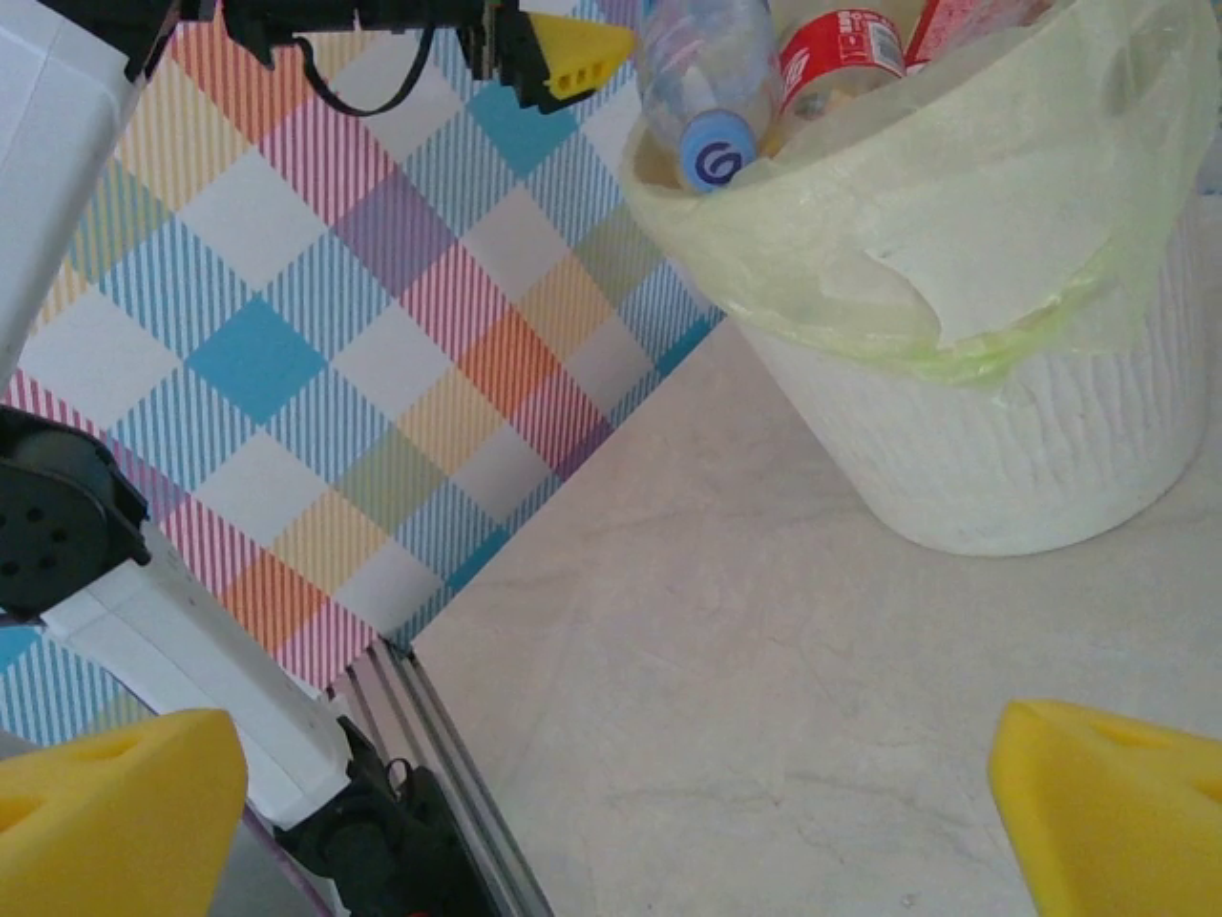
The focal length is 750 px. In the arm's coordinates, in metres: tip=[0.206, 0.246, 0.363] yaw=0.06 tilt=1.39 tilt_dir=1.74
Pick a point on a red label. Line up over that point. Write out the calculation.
Red label: at (842, 39)
Where the gripper would land: below the picture
Error right in the picture ≈ 0.106 m
Error up in the picture ≈ 0.340 m
Picture right, in the arm's axes = (cos(yaw), sin(yaw)) = (cos(0.06), sin(0.06)) = (0.998, 0.060)
Picture up, in the arm's axes = (-sin(yaw), cos(yaw)) = (-0.060, 0.998)
Move = error right × picture right + error up × picture up = 0.106 × (0.998, 0.060) + 0.340 × (-0.060, 0.998) = (0.085, 0.346) m
Goal = tip + move = (0.206, 0.246) + (0.085, 0.346) = (0.291, 0.592) m
Distance to move = √(0.085² + 0.346²) = 0.356 m
Already lined up (within 0.02 m)? 0.356 ≥ 0.02, so no
